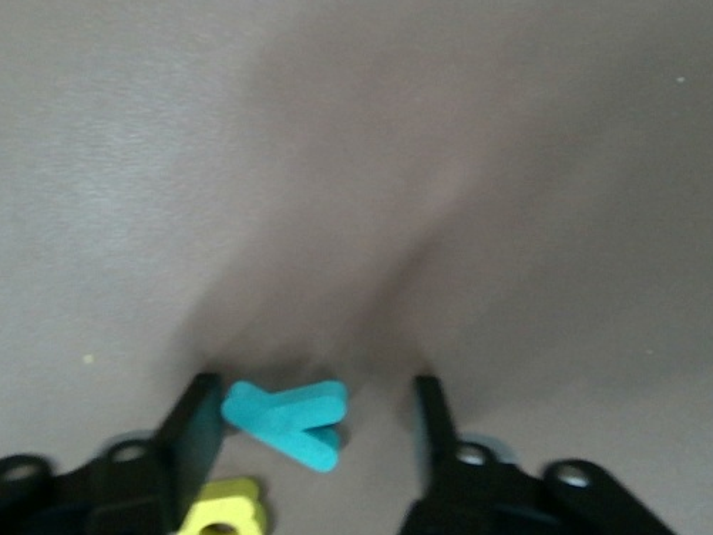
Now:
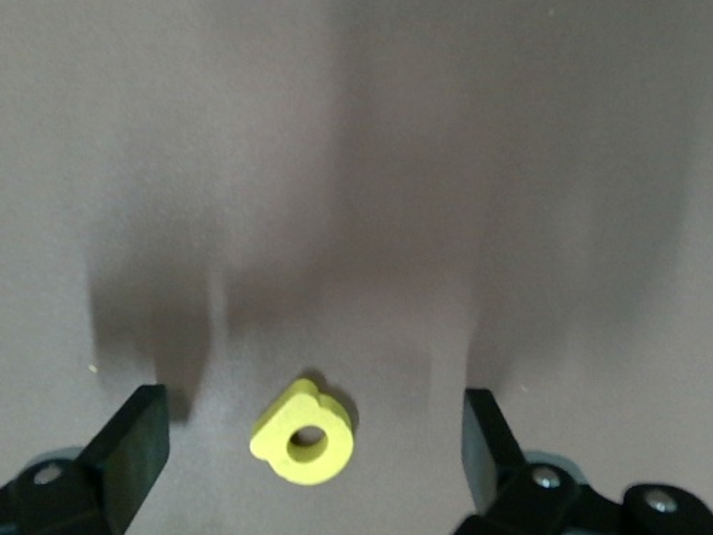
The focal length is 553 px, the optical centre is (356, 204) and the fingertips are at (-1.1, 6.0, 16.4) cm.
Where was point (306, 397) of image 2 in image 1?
[242, 501]
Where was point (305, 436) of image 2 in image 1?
[222, 528]
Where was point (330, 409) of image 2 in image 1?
[254, 516]
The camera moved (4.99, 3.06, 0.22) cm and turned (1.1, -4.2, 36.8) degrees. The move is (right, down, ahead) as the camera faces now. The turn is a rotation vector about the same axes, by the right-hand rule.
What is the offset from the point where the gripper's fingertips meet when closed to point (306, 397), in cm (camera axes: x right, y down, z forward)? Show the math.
In image 1: (242, 501)
Lens distortion: small
Corrected for the turn = (242, 501) rotated by (-1.1, 4.2, -36.8) degrees = (485, 511)
Disparity in x = 485 - 306 = 179 px
Pixels from centre = 485 - 356 = 129 px
Depth = (focal length * move right - pixels from centre * move ahead) / disparity = (553 * 4.99 - 129 * 0.22) / 179 = (2759.47 - 28.38) / 179 = 2731.09 / 179 = 15.3 cm
Right of the camera = (x - centre x) * depth / focal length = (306 - 356) * 15.3 / 553 = -1.4 cm
Down from the camera = (y - centre y) * depth / focal length = (397 - 204) * 15.3 / 553 = 5.3 cm
Offset = (right, down, depth) - fingertips = (-1.4, 5.3, 15.3) - (-1.1, 6.0, 16.4) = (-0.3, -0.7, -1.1) cm
Would the fingertips close on that exact spot? yes
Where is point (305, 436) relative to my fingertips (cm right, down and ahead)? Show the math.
In image 1: (222, 528)
Lens distortion: small
Corrected for the turn = (222, 528) rotated by (-1.1, 4.2, -36.8) degrees = (485, 545)
Disparity in x = 485 - 305 = 180 px
Pixels from centre = 485 - 356 = 129 px
Depth = (focal length * move right - pixels from centre * move ahead) / disparity = (553 * 4.99 - 129 * 0.22) / 180 = (2759.47 - 28.38) / 180 = 2731.09 / 180 = 15.2 cm
Right of the camera = (x - centre x) * depth / focal length = (305 - 356) * 15.2 / 553 = -1.4 cm
Down from the camera = (y - centre y) * depth / focal length = (436 - 204) * 15.2 / 553 = 6.4 cm
Offset = (right, down, depth) - fingertips = (-1.4, 6.4, 15.2) - (-1.1, 6.0, 16.4) = (-0.3, 0.4, -1.2) cm
Would the fingertips close on that exact spot? yes
